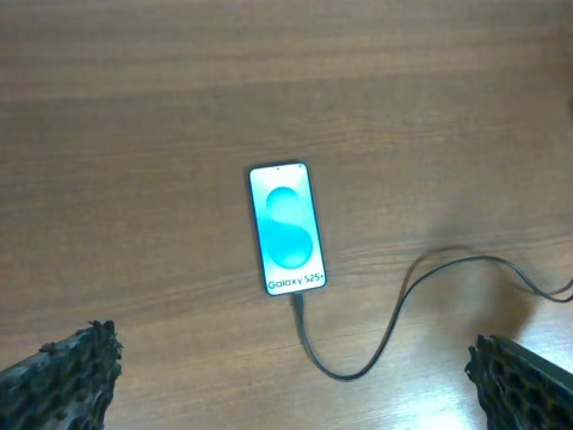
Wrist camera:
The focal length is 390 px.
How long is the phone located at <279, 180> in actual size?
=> 15.8 cm
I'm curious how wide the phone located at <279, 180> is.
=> 7.6 cm
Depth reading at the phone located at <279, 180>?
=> 48.6 cm
